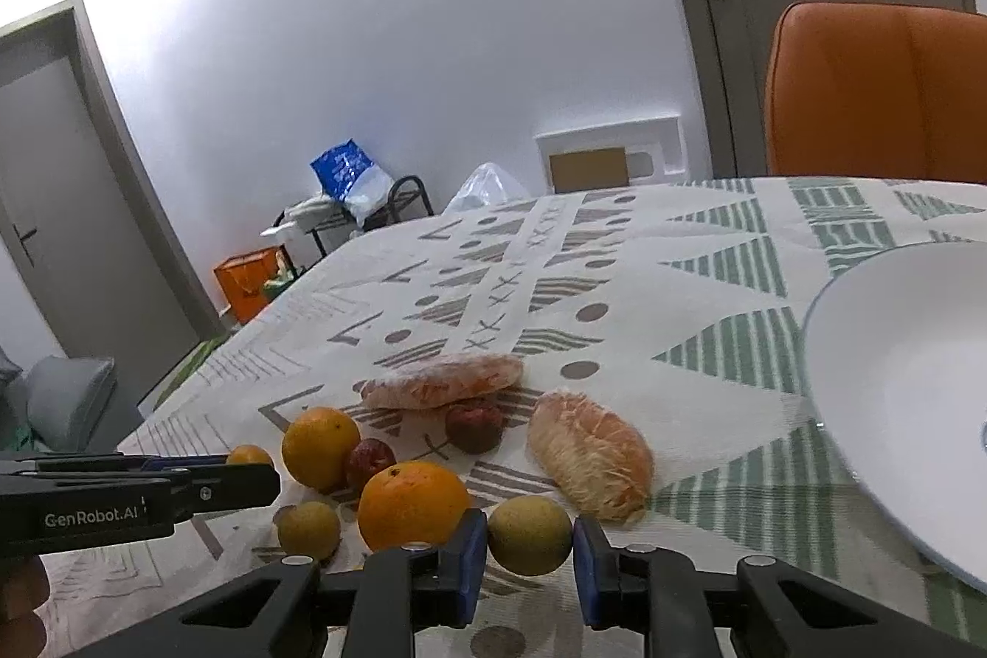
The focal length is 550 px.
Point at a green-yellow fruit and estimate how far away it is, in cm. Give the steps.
Location: (527, 528)
Edge pixels: (530, 496), (530, 575)
Apparent span = 575 - 496 = 79 px
True span: about 2.0 cm
Depth = focal length * true span / apparent span = 550 * 2.0 / 79 = 13.9 cm
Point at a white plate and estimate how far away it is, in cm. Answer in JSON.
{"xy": [958, 365], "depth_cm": 19.0}
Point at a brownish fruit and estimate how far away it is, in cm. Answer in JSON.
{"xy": [372, 451], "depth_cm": 23.4}
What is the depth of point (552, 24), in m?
1.37
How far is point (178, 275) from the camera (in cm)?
227.7
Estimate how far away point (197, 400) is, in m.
0.36
